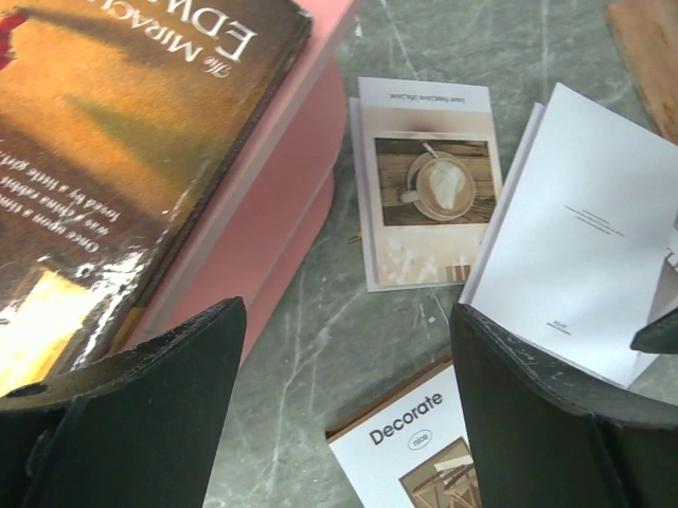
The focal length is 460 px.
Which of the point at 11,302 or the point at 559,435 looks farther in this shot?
the point at 11,302

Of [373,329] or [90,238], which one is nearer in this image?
[90,238]

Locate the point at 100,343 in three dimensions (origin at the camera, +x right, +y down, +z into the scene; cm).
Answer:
(-6.3, 2.4, 12.4)

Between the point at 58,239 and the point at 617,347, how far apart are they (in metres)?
0.466

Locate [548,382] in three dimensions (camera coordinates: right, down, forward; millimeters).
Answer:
(38, 23, 80)

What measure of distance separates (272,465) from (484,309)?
26.8cm

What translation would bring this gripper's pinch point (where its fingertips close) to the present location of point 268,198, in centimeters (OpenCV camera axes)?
(-5.0, -5.6, 16.8)

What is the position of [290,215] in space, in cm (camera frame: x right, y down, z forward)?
(-3.2, -2.6, 31.6)

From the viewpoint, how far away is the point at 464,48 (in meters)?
0.566

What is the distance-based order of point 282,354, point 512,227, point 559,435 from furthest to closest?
1. point 282,354
2. point 512,227
3. point 559,435

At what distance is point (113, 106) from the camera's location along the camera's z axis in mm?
130

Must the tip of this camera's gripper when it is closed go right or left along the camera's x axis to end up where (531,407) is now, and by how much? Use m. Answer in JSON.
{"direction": "right", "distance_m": 0.031}

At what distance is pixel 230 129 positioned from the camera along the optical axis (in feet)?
0.444

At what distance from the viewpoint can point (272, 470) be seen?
18.53 inches

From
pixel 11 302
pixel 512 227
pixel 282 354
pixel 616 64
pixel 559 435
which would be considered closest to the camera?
pixel 559 435

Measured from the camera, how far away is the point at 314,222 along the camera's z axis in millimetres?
489

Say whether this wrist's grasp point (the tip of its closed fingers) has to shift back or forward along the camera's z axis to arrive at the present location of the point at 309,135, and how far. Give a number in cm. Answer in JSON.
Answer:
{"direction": "forward", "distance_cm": 17.8}

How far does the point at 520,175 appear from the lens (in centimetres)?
48.6

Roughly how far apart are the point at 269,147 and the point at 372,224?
0.980 feet

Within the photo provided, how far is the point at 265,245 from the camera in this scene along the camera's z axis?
31.1cm

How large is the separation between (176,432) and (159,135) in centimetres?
8.0

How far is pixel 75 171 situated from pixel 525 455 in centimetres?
12.8

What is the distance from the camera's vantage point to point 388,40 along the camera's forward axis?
0.560m

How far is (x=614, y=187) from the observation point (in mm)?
456

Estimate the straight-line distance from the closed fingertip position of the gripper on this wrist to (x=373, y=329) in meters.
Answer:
0.359

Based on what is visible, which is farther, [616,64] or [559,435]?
[616,64]

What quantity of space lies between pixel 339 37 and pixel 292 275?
1.089ft
